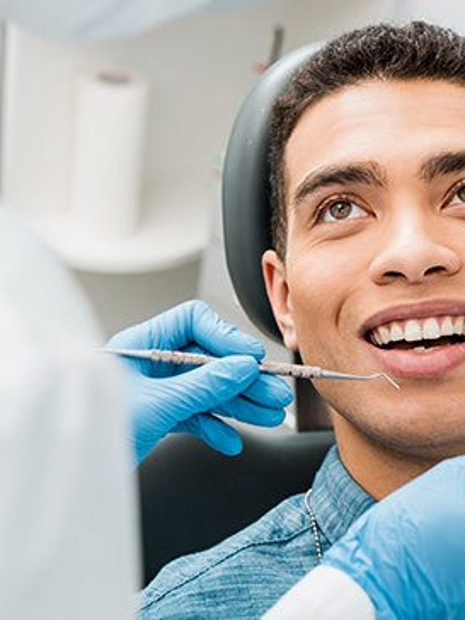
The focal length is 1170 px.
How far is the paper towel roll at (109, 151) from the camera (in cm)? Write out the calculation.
Edges: (114, 69), (104, 233)
True size ~ 36.1 cm
Size in pixels = sqrt((114 - 104)**2 + (233 - 69)**2) = 164 px
Distance from the camera = focal length * true size / size in pixels = 1170 * 36.1 / 164 = 257.5 cm
